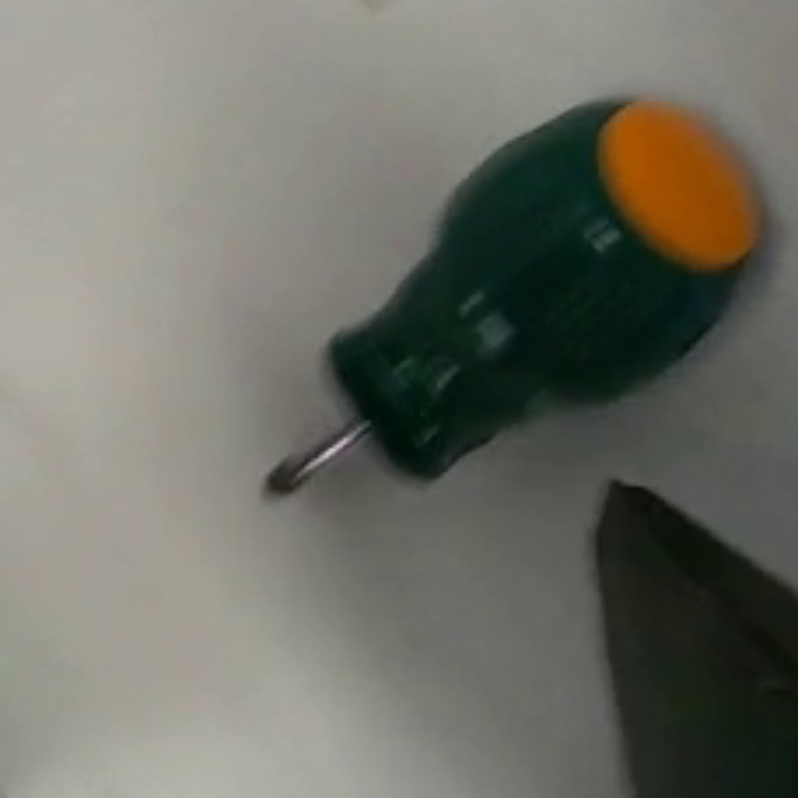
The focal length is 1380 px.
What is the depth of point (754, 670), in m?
0.10
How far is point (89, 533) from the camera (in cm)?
26.5
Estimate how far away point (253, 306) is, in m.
0.22
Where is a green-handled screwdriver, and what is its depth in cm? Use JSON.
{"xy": [596, 243], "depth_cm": 15.2}
